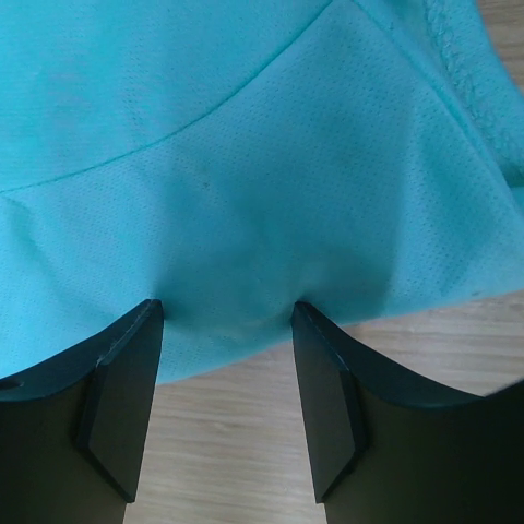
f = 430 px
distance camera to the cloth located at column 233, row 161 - 135 millimetres
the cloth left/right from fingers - right 3 millimetres
